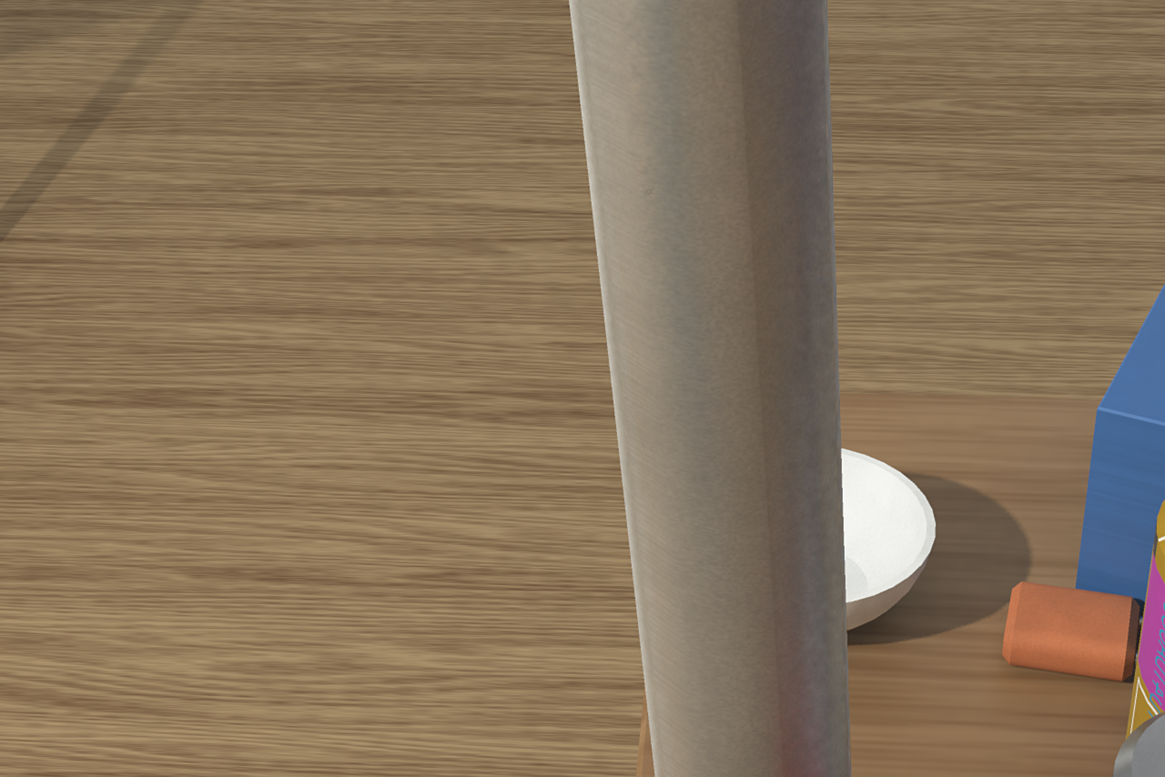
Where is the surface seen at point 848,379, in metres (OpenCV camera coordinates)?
(0.244, -0.008, 2.150)

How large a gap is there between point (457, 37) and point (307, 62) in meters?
0.180

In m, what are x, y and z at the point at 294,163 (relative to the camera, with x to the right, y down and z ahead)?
(-0.310, -0.242, 2.516)

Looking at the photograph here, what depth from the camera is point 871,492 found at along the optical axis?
0.842 m

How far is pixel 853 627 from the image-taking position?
2.606ft

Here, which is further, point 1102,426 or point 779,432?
point 1102,426

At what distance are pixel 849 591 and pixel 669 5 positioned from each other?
466mm

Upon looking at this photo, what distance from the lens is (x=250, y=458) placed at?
6.804ft

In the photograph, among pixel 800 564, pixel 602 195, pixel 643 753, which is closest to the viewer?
pixel 602 195

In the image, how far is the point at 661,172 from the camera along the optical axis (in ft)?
1.343

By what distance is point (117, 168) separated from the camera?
251.6 cm

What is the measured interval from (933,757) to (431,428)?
4.487ft

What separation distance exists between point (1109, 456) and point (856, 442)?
14.4cm

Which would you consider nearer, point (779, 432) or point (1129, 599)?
point (779, 432)

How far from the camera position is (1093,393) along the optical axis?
212.2 cm

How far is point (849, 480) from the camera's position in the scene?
2.777 ft

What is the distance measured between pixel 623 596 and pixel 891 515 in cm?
107.7

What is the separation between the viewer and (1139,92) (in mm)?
2599

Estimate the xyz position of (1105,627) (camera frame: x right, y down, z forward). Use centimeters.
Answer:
(17.6, 8.0, 78.8)

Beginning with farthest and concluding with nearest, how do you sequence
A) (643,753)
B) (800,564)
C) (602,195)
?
1. (643,753)
2. (800,564)
3. (602,195)

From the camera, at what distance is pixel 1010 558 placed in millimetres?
845

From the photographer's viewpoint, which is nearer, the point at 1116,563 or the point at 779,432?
the point at 779,432

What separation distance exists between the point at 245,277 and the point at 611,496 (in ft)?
1.700
